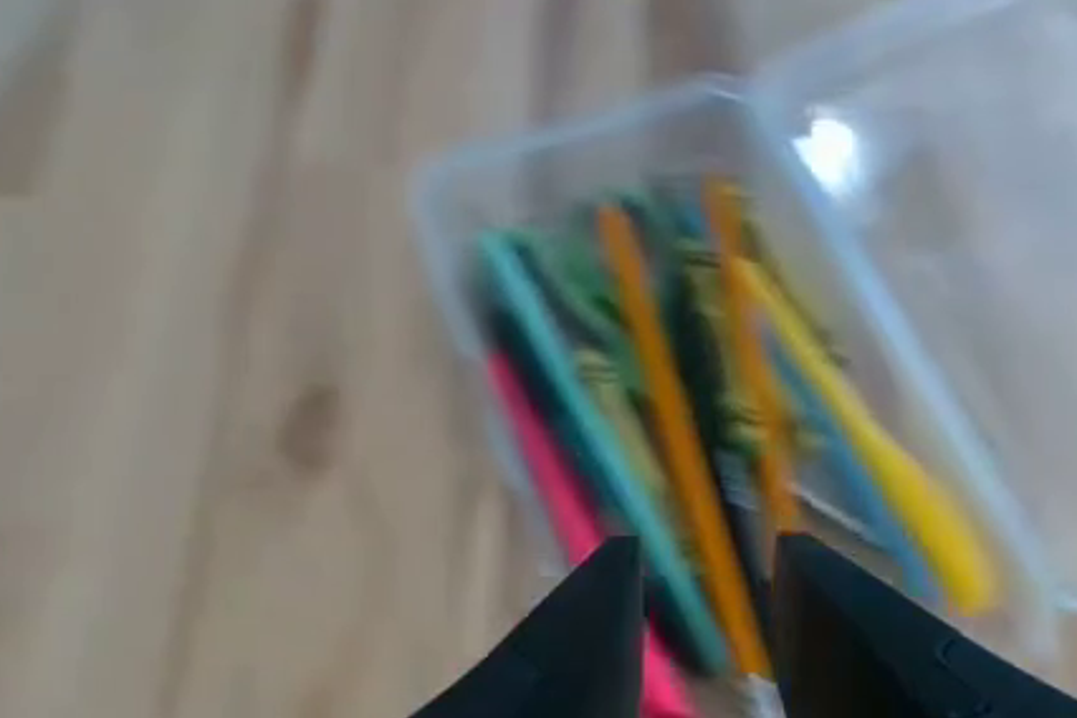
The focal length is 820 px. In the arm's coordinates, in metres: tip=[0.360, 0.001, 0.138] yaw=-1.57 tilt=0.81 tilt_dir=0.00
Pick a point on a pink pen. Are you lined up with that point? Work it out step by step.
Pink pen: pixel (554, 489)
Going straight down, the gripper lands at: (660, 699)
Offset right in the image ≈ -0.031 m
Offset up in the image ≈ 0.060 m
Image right, in the arm's axes = (cos(yaw), sin(yaw)) = (cos(-1.57), sin(-1.57)) = (0.001, -1.000)
Image up, in the arm's axes = (-sin(yaw), cos(yaw)) = (1.000, 0.001)
Move = offset right * image right + offset up * image up = -0.031 * (0.001, -1.000) + 0.060 * (1.000, 0.001) = (0.060, 0.031) m
New position = tip + move = (0.360, 0.001) + (0.060, 0.031) = (0.420, 0.032) m
Distance to move = sqrt(0.060^2 + 0.031^2) = 0.068 m
Lined up (within 0.02 m)? 0.068 >= 0.02, so no
